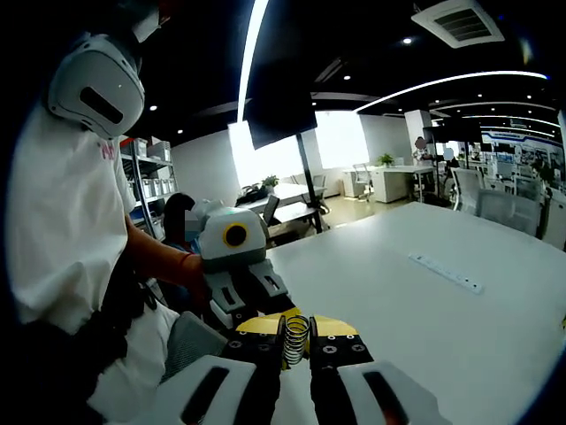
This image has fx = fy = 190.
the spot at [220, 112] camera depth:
3.264 metres.
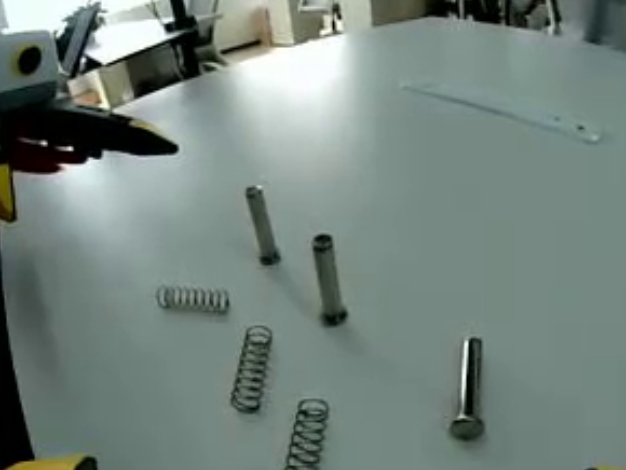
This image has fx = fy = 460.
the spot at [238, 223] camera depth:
0.378 metres.
